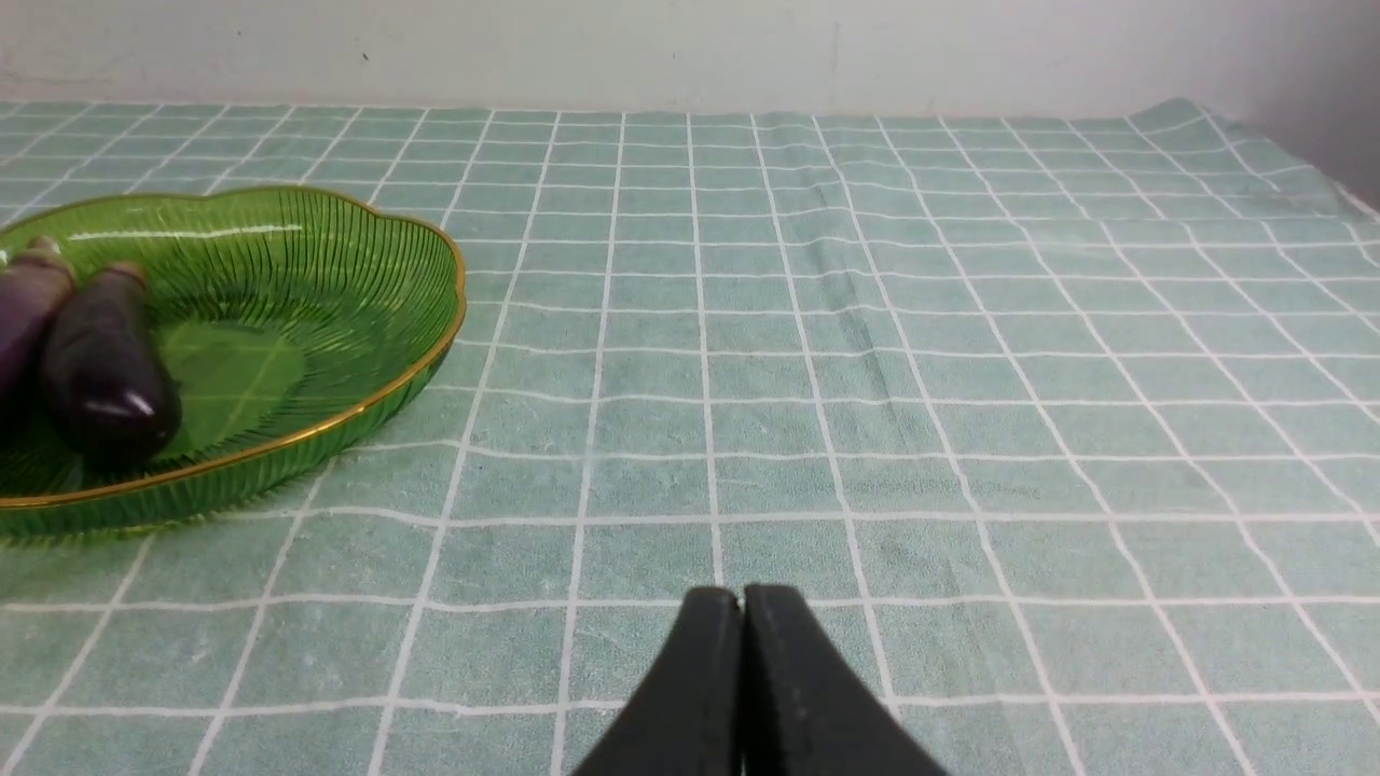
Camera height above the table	23 centimetres.
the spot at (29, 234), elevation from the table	3 centimetres.
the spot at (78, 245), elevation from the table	3 centimetres.
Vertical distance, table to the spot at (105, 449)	2 centimetres.
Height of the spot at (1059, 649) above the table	0 centimetres.
